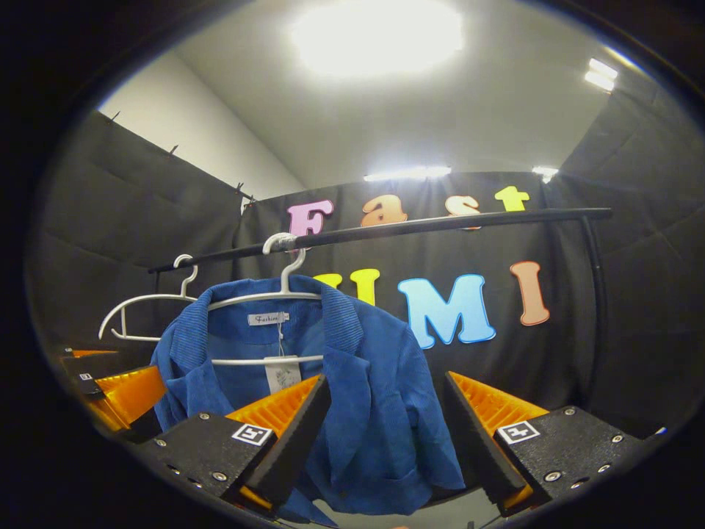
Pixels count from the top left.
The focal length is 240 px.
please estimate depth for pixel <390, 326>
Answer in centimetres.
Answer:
33.0 cm
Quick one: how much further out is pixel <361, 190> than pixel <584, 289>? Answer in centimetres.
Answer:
63.4 cm
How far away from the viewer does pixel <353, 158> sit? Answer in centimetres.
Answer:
229.1 cm
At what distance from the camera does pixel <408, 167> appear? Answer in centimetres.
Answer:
241.1 cm
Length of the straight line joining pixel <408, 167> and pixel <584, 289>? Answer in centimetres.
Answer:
230.3 cm
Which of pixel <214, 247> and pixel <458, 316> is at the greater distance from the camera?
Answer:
pixel <214, 247>
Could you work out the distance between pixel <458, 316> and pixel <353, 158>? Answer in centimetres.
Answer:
216.3 cm
